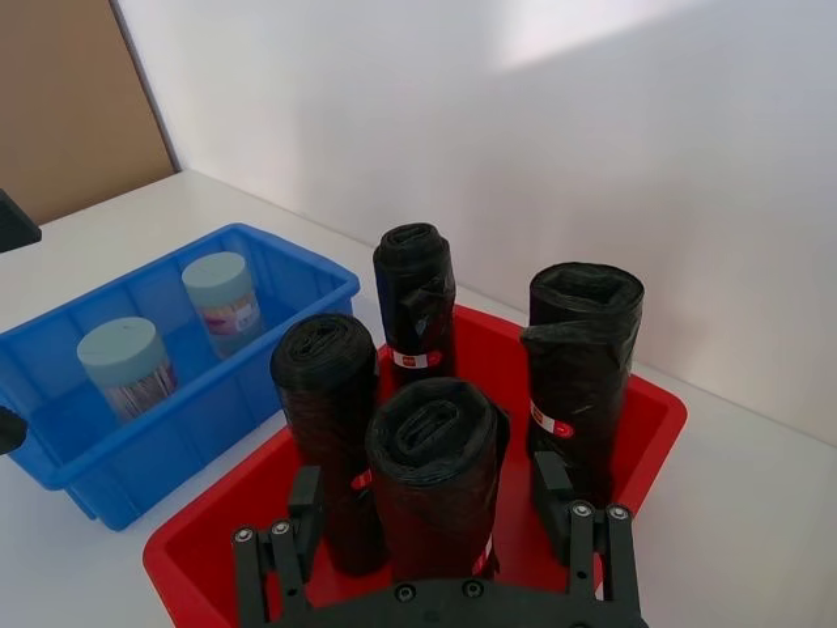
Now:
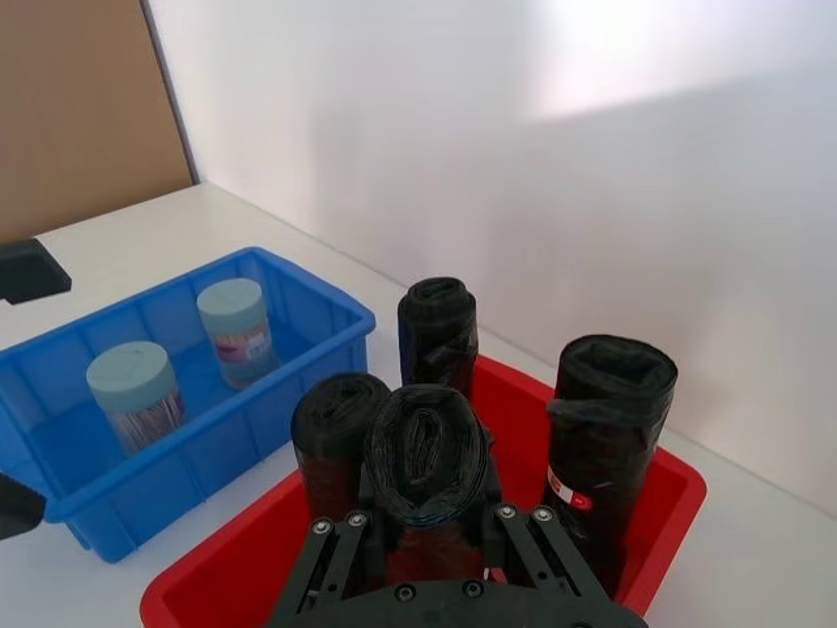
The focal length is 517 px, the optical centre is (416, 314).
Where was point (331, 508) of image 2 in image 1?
[317, 445]
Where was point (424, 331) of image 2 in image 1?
[399, 276]
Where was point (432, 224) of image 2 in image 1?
[410, 187]
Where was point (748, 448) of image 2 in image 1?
[731, 379]
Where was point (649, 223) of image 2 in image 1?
[619, 162]
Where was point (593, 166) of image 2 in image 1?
[561, 111]
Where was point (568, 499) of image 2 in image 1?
[550, 428]
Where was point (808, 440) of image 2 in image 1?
[786, 364]
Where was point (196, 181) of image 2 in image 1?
[178, 169]
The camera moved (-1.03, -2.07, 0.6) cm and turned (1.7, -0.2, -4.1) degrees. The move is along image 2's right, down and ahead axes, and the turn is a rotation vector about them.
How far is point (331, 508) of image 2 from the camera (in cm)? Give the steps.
Same point in image 1: (317, 445)
Lens distortion: small
Corrected for the turn = (317, 445) rotated by (-1.7, 0.2, 4.1) degrees = (308, 454)
Disparity in y = 454 - 508 = -54 px
Pixels from centre = 454 - 314 = 140 px
Depth = (focal length * move down - pixels from centre * move ahead) / disparity = (517 * (-2.07) - 140 * 0.6) / (-54) = (-1070.19 - 84) / (-54) = -1154.19 / (-54) = 21.4 cm
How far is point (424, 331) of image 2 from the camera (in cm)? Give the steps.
Same point in image 1: (399, 276)
Lens distortion: small
Corrected for the turn = (399, 276) rotated by (-1.7, 0.2, 4.1) degrees = (403, 290)
Disparity in y = 290 - 331 = -41 px
Pixels from centre = 290 - 314 = -24 px
Depth = (focal length * move down - pixels from centre * move ahead) / disparity = (517 * (-2.07) - (-24) * 0.6) / (-41) = (-1070.19 - (-14.4)) / (-41) = -1055.79 / (-41) = 25.8 cm
